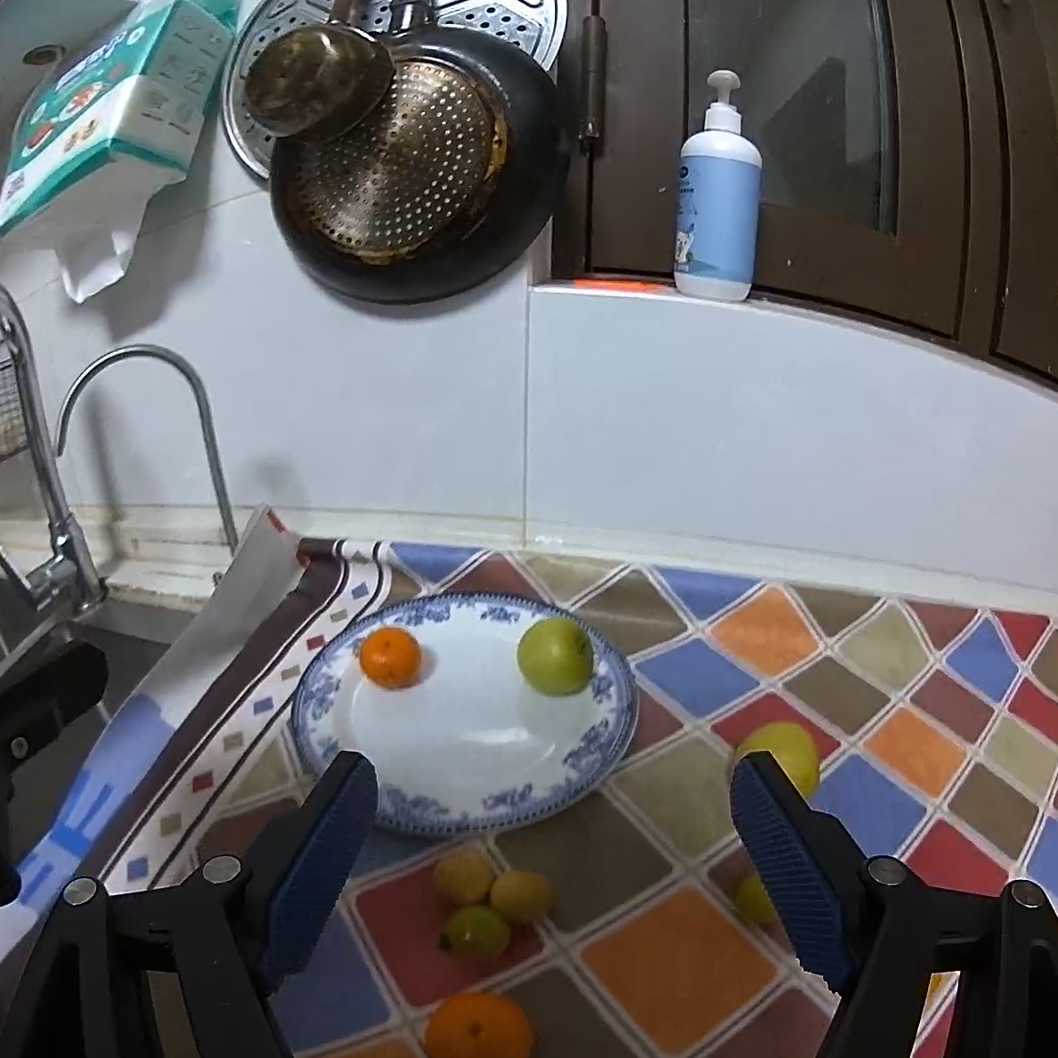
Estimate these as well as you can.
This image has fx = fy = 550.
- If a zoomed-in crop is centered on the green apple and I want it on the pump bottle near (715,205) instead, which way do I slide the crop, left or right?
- right
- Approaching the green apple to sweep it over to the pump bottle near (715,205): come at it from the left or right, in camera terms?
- left
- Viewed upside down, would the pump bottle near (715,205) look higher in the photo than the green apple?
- no
